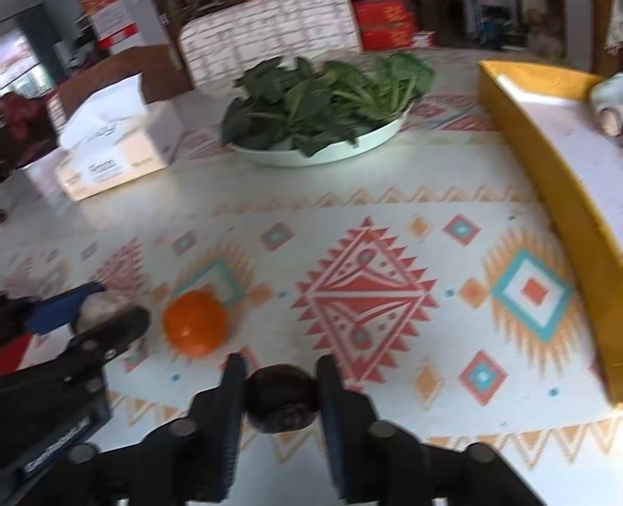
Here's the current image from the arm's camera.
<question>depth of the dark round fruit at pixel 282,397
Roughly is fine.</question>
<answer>0.10 m</answer>
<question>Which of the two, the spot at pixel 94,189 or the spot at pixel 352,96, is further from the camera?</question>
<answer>the spot at pixel 94,189</answer>
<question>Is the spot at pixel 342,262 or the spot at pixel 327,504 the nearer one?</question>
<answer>the spot at pixel 327,504</answer>
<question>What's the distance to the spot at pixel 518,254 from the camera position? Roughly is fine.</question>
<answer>0.16 m</answer>
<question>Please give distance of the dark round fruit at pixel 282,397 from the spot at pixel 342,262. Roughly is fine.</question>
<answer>0.10 m</answer>
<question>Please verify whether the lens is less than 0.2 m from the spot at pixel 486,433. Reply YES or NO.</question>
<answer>YES</answer>
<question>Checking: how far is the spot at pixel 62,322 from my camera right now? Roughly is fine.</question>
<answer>0.15 m</answer>
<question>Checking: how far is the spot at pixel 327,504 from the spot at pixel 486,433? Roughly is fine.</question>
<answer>0.07 m</answer>
